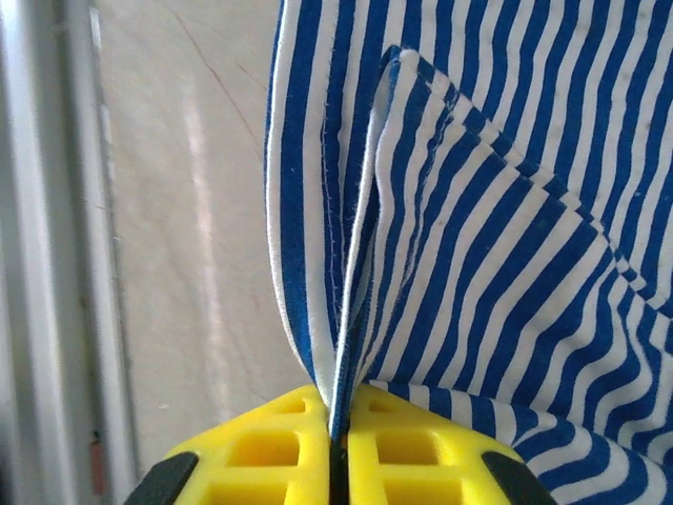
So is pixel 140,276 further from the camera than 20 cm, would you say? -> Nope
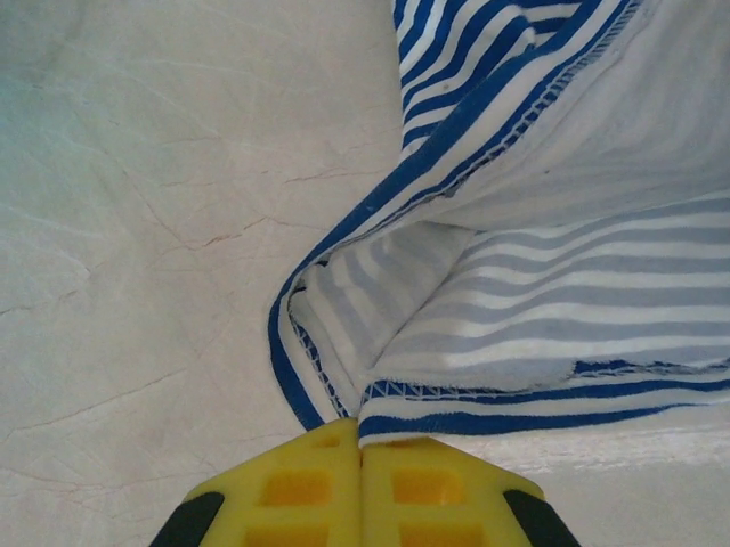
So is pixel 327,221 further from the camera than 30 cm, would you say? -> Nope
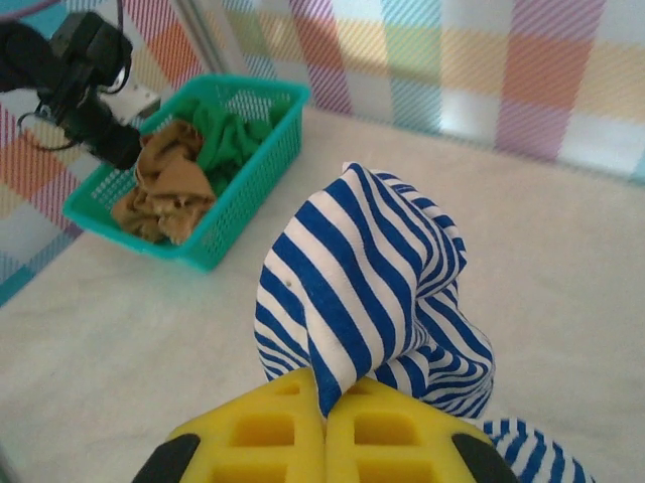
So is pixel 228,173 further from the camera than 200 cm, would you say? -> Nope
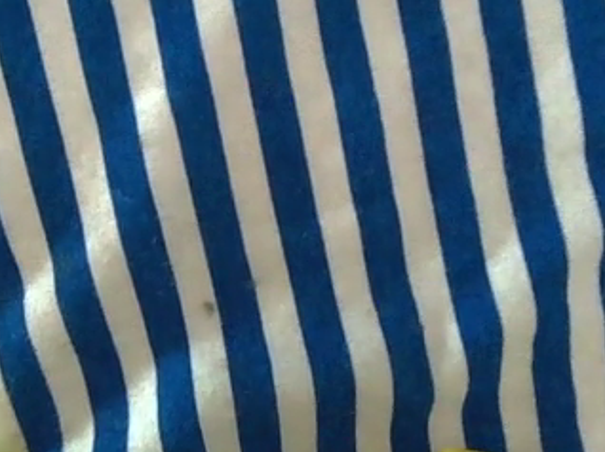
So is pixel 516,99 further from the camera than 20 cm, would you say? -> Nope
